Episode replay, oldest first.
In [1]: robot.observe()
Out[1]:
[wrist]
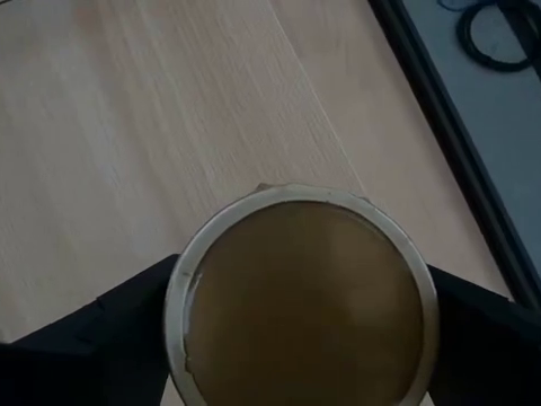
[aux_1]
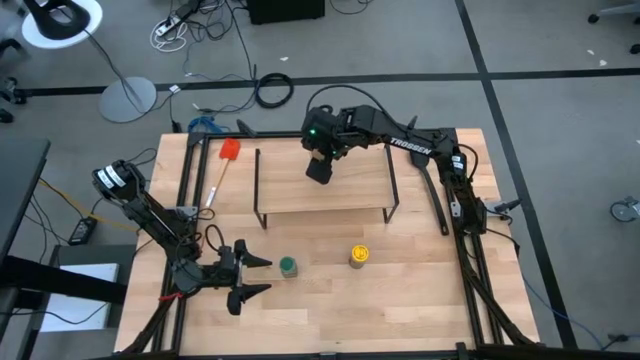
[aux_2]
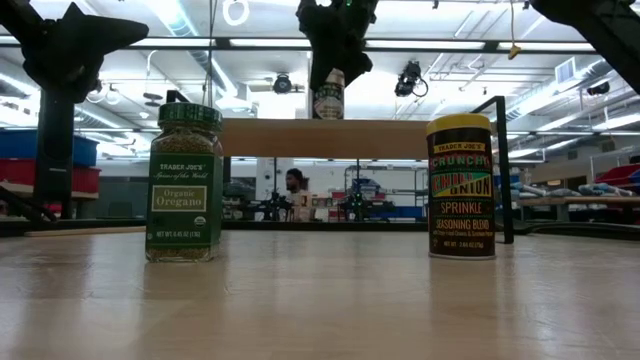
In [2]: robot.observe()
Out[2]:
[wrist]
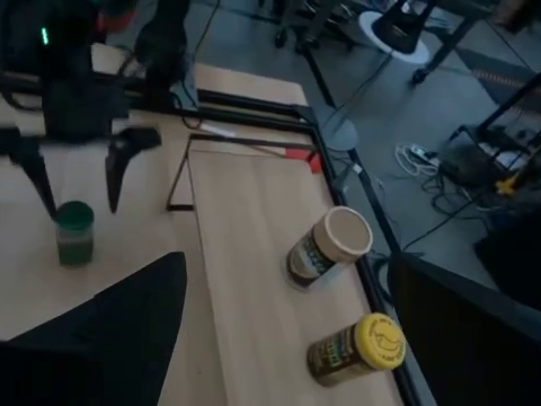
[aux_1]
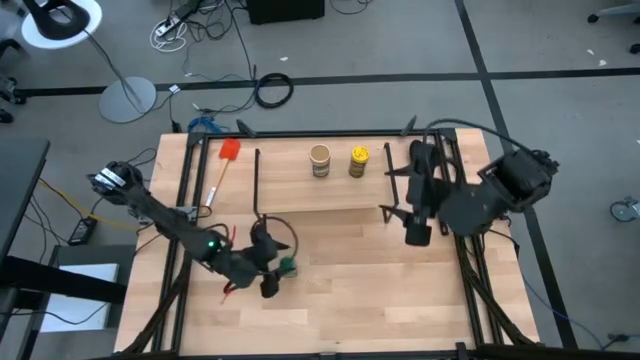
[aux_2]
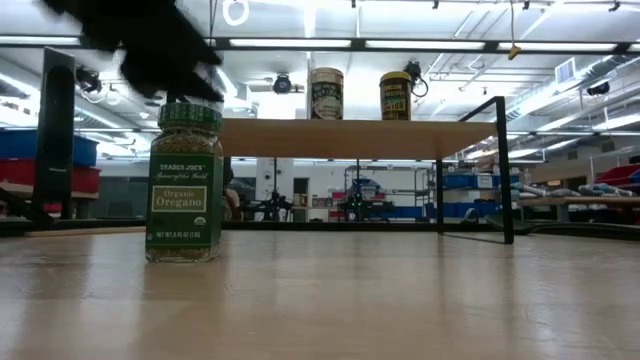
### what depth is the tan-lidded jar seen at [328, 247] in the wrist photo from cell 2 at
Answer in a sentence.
The distance from the camera to the tan-lidded jar seen at [328, 247] in the wrist photo from cell 2 is 0.387 m.

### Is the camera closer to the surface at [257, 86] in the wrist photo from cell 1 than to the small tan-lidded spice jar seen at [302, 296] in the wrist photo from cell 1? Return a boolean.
False

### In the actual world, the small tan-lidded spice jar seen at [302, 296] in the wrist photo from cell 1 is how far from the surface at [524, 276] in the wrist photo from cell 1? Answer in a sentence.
The estimated distance from the surface at [524, 276] in the wrist photo from cell 1 to the small tan-lidded spice jar seen at [302, 296] in the wrist photo from cell 1 is 0.374 m.

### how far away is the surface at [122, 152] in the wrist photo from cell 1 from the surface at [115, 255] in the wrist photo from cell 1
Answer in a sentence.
As the crow flies, the surface at [115, 255] in the wrist photo from cell 1 to the surface at [122, 152] in the wrist photo from cell 1 is 0.054 m.

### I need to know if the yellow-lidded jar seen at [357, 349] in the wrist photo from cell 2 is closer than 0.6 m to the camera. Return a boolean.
True

